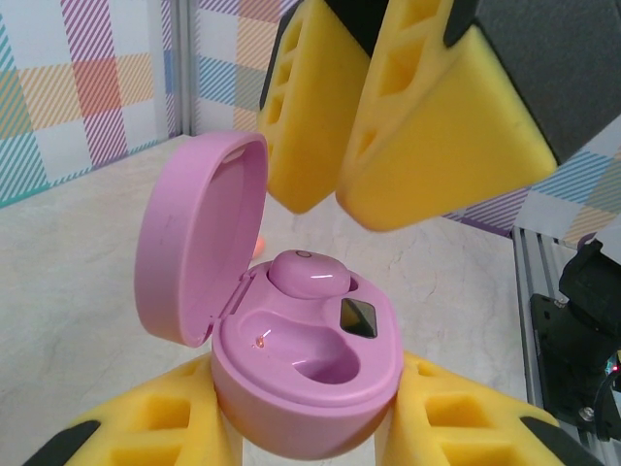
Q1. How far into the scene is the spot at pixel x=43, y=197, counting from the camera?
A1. It's roughly 0.566 m from the lens.

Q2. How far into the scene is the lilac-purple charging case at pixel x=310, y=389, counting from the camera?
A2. It's roughly 0.061 m from the lens.

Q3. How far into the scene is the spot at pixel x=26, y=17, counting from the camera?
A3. It's roughly 0.516 m from the lens.

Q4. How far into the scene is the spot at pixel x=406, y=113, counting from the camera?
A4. It's roughly 0.066 m from the lens.

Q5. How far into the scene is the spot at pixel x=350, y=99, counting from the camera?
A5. It's roughly 0.117 m from the lens.

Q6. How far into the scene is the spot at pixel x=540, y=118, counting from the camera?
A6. It's roughly 0.065 m from the lens.

